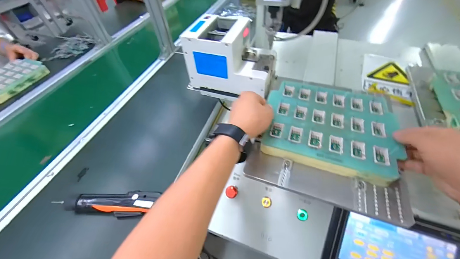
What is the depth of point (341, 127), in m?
0.343
